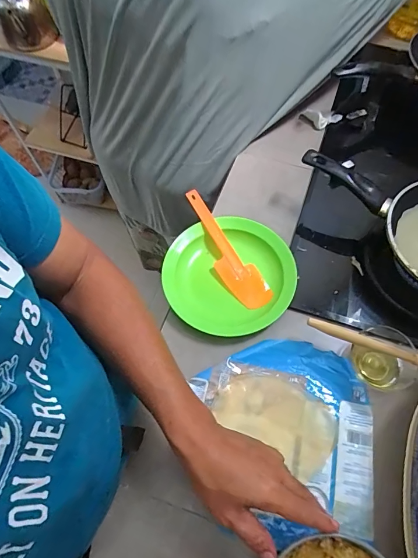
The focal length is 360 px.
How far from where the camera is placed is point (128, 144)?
2.371 ft

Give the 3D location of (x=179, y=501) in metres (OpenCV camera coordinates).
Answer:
(-0.036, 0.279, 0.447)

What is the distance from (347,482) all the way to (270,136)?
1.995 ft

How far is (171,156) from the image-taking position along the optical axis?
71.5 cm

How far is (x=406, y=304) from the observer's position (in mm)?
547

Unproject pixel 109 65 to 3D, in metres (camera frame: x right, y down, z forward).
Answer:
(-0.170, -0.366, 0.632)

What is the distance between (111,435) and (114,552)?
0.600 ft

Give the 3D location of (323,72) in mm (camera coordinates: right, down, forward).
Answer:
(212, -381, 654)

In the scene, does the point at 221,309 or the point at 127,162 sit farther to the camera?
the point at 127,162

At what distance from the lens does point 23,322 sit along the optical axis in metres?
0.263

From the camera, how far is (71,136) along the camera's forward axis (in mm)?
1328

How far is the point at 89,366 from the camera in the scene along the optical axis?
0.372m

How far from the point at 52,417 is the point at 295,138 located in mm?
644

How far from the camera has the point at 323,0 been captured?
1.772 feet

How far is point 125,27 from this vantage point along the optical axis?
1.866 feet

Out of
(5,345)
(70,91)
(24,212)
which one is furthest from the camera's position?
(70,91)

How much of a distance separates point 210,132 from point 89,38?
25.0 centimetres

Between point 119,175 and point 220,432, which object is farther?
point 119,175

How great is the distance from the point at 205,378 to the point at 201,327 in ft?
0.234

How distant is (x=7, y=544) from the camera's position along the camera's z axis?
24.4 centimetres

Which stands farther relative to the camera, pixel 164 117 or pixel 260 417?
pixel 164 117

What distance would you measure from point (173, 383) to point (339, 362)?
0.248 meters

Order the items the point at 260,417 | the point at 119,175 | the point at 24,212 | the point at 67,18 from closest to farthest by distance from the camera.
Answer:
the point at 24,212
the point at 260,417
the point at 67,18
the point at 119,175
